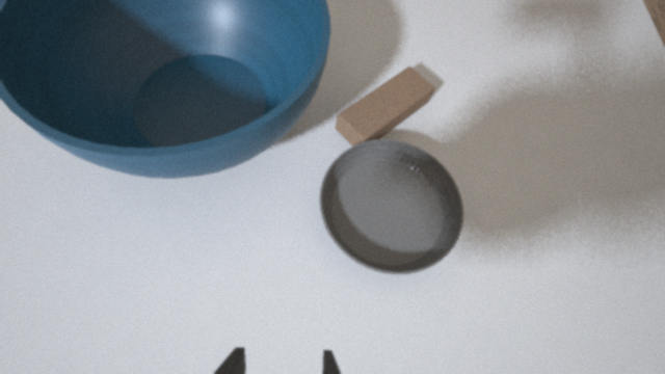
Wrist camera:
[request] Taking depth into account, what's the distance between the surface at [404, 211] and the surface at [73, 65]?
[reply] 8.2in
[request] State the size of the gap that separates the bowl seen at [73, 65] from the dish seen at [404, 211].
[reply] 1.2in
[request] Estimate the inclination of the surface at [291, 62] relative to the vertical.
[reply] 37 deg
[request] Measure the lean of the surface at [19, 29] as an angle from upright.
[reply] 7 deg
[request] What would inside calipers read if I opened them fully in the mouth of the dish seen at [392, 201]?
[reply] 3.2in
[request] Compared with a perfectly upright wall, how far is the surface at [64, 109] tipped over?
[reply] 28 deg
